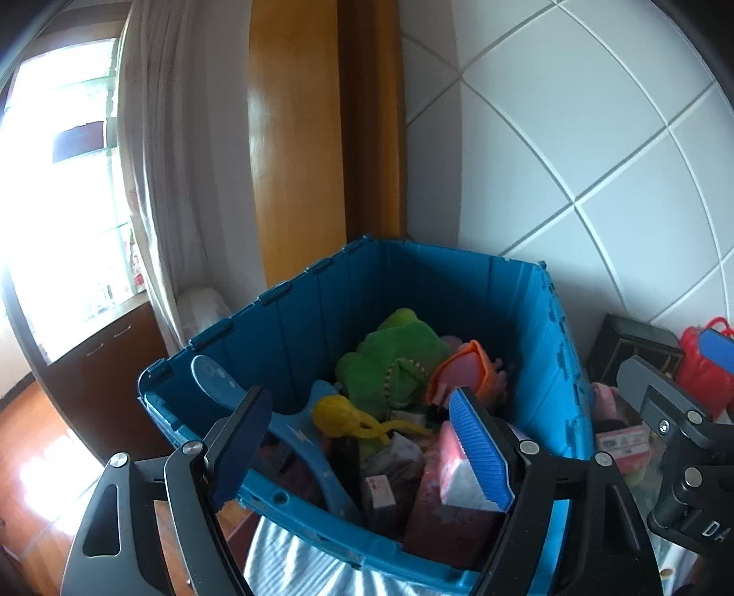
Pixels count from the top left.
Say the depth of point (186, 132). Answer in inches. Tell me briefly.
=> The camera sees point (186, 132) at a depth of 35.2 in.
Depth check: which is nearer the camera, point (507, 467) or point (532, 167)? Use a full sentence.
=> Of point (507, 467) and point (532, 167), the camera is closer to point (507, 467).
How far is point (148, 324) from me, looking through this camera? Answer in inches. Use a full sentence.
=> From the viewpoint of this photo, point (148, 324) is 41.3 in away.
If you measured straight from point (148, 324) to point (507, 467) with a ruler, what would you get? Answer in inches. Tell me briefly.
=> Between point (148, 324) and point (507, 467), the distance is 56.4 in.
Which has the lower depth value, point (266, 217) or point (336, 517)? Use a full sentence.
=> When point (266, 217) and point (336, 517) are compared by distance to the camera, the closer is point (336, 517).
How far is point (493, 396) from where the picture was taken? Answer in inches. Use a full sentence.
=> From the viewpoint of this photo, point (493, 396) is 16.7 in away.
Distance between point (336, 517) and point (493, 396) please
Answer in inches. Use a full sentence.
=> The vector from point (336, 517) to point (493, 396) has a length of 14.7 in.
